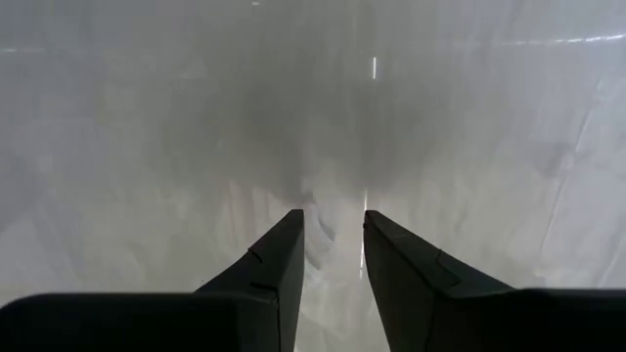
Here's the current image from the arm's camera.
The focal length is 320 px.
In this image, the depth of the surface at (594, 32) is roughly 10.2 cm.
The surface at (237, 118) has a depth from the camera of 10.7 cm.
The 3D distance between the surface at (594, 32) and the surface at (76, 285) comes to 21.3 cm.
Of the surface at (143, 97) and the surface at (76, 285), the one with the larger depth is the surface at (76, 285).
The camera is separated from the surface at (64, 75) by 9.9 cm.
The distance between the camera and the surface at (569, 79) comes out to 10.7 cm.
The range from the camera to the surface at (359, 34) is 9.9 cm.
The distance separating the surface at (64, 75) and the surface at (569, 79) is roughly 16.6 cm.
